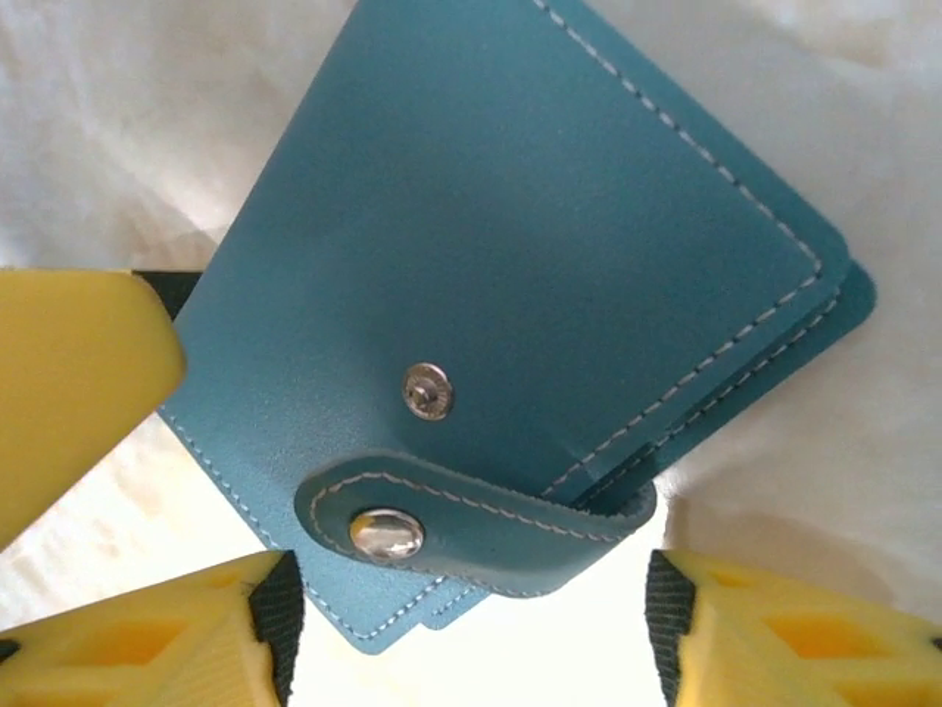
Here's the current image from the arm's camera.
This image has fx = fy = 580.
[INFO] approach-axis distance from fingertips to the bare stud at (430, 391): 9 mm
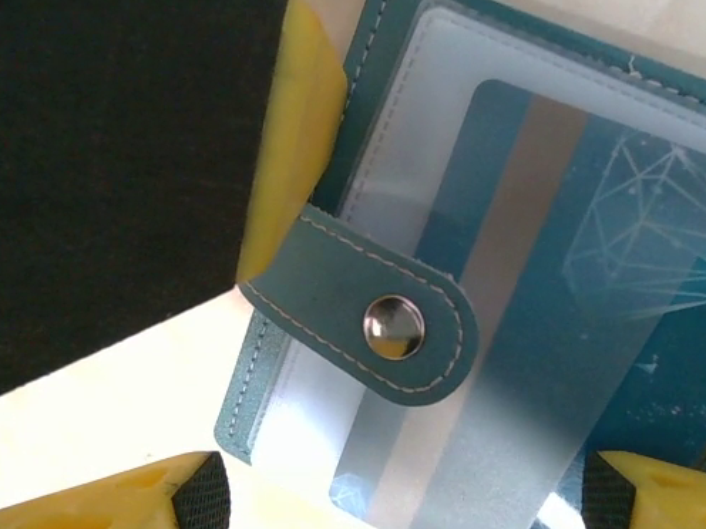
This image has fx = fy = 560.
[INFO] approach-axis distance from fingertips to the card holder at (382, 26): 36 mm
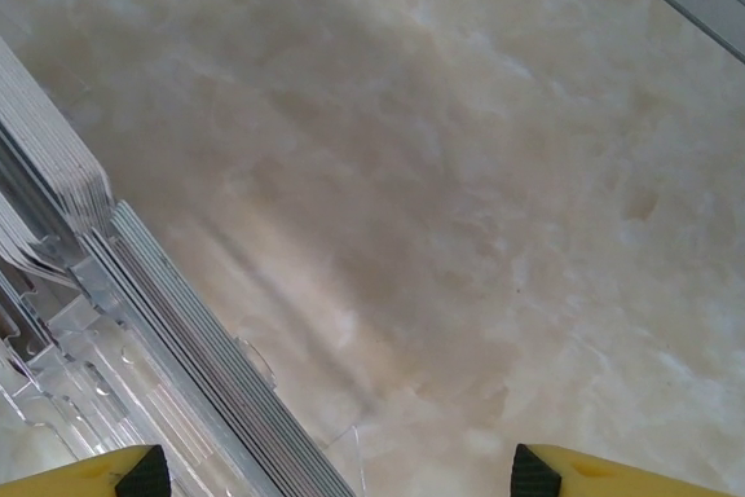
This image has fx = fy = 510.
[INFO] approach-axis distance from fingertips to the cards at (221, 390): 22 mm
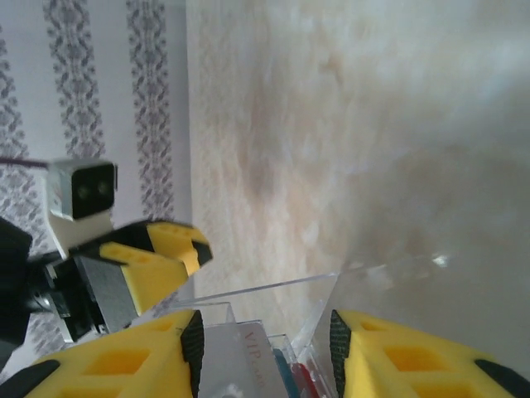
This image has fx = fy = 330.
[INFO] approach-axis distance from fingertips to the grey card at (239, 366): 42 mm
